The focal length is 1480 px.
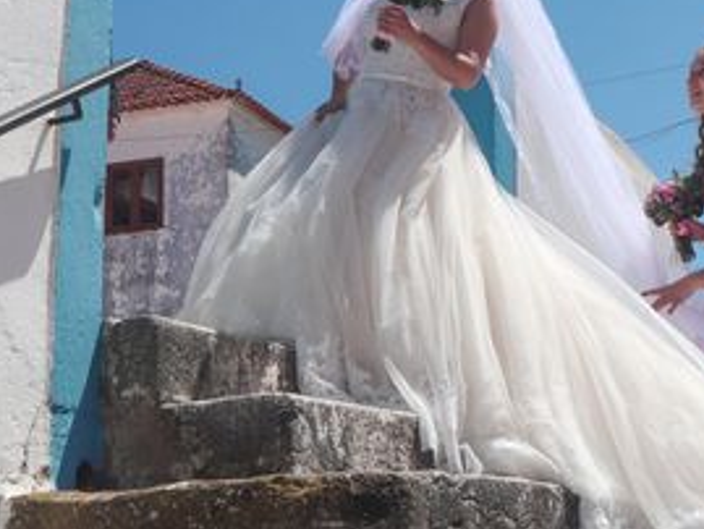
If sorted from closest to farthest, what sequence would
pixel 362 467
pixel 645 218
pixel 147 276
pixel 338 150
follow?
pixel 362 467 → pixel 338 150 → pixel 645 218 → pixel 147 276

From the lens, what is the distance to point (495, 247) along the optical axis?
458 cm

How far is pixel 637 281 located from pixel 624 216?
28cm

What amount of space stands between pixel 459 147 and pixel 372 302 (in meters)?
0.74

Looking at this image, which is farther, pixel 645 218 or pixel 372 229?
pixel 645 218

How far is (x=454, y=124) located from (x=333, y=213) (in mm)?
631

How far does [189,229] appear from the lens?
1644cm

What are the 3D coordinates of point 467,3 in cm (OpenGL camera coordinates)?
(39, 89, -499)

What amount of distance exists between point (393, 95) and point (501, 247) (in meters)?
0.69

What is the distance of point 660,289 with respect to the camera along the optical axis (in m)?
5.35

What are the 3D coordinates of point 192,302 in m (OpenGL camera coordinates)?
(-0.48, -0.11, -4.57)

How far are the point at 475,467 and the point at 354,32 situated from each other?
1758 millimetres

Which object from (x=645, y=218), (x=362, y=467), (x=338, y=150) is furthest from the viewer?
(x=645, y=218)

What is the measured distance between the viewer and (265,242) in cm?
452

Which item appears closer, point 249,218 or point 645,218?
point 249,218

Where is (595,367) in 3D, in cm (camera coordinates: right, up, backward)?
(71, -30, -431)

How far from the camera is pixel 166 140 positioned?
17591 millimetres

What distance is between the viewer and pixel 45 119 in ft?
14.8

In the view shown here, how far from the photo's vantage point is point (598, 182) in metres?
5.61

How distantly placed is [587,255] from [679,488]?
3.50ft

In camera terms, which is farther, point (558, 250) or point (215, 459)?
point (558, 250)

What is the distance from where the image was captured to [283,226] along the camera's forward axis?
14.9ft

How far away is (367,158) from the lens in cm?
472
